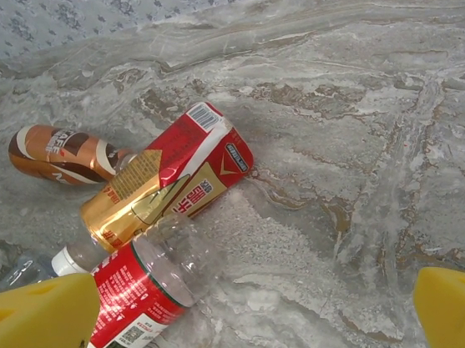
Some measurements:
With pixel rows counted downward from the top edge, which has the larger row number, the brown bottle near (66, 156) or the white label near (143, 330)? The white label.
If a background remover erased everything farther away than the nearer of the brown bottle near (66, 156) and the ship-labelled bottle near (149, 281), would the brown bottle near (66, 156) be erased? Yes.
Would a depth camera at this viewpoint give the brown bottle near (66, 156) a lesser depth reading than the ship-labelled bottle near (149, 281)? No.
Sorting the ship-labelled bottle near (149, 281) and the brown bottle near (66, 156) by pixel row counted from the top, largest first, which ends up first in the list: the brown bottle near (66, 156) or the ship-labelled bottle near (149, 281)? The ship-labelled bottle.
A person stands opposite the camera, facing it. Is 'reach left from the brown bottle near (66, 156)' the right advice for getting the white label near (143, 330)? Yes.
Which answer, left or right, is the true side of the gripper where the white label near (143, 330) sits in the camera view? Left.
